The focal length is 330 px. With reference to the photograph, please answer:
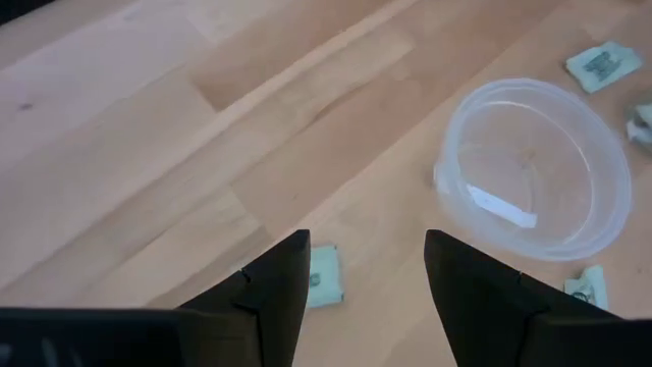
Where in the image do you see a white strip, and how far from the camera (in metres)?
(500, 204), 0.226 metres

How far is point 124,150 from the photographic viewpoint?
0.210 metres

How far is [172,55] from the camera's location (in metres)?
0.234

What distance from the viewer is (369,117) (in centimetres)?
23.7

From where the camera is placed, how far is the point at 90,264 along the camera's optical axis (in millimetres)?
187

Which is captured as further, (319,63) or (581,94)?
(581,94)

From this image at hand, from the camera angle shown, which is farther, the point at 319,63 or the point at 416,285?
the point at 319,63

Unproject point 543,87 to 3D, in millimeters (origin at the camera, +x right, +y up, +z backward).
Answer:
(132, 61, -201)

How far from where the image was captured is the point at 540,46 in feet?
0.911

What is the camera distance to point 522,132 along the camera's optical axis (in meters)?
0.228

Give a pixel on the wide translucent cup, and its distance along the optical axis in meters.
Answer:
[535,167], 0.241 meters

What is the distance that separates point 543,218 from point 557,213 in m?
0.013

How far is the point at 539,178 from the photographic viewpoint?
238 mm

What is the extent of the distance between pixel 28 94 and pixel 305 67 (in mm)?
183

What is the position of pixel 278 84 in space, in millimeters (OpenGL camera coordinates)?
(-36, 74, -237)

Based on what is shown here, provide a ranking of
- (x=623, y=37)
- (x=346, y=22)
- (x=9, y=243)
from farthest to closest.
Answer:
1. (x=623, y=37)
2. (x=346, y=22)
3. (x=9, y=243)

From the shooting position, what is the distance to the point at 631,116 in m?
0.265

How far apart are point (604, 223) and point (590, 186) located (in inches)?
1.17

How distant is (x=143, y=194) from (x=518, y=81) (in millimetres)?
241
